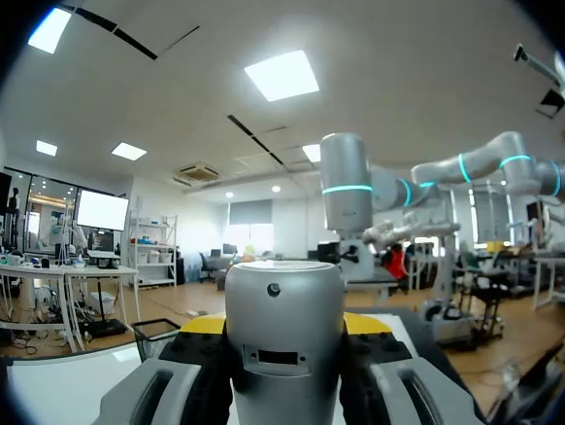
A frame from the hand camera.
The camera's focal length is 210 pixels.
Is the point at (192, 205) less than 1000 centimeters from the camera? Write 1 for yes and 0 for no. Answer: 1
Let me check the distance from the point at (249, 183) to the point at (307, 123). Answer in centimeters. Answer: About 245.7 centimeters.
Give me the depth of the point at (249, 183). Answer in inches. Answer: About 185.8 inches.
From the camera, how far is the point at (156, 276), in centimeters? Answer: About 421.6 centimeters.
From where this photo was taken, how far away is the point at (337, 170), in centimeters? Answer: About 36.1 centimeters.
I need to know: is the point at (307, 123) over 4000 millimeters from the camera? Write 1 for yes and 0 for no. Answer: 0
